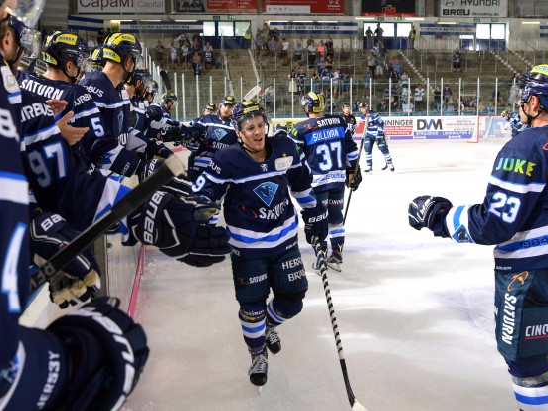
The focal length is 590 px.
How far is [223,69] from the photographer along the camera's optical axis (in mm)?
21802

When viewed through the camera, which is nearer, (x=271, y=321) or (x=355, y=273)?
(x=271, y=321)

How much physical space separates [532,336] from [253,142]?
5.53 feet

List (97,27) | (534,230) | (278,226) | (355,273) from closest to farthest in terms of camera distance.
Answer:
(534,230) → (278,226) → (355,273) → (97,27)

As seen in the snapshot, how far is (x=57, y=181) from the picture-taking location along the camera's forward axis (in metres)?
1.55

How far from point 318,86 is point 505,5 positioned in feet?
38.5

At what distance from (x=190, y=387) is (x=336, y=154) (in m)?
2.71

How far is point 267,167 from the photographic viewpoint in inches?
124

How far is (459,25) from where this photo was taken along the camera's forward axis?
25.1 meters

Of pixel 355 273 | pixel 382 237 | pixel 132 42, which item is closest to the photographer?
pixel 132 42

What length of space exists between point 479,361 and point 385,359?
0.52m

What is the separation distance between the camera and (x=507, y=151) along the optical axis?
7.09ft

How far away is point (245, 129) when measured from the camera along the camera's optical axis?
10.6 ft

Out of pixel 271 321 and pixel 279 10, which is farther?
pixel 279 10

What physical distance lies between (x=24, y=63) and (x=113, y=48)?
544 millimetres

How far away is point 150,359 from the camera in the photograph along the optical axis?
3297 mm

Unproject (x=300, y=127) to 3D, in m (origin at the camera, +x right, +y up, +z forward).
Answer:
(0.23, 0.66, 5.08)

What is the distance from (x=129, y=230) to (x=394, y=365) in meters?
2.17

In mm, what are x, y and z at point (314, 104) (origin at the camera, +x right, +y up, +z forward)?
(361, 889, 5245)

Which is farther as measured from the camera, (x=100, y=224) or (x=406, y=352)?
(x=406, y=352)

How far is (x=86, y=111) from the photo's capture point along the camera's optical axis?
3061 mm

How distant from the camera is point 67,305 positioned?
5.55ft

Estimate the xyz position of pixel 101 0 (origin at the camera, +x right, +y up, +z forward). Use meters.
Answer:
(-6.56, 7.81, 22.61)
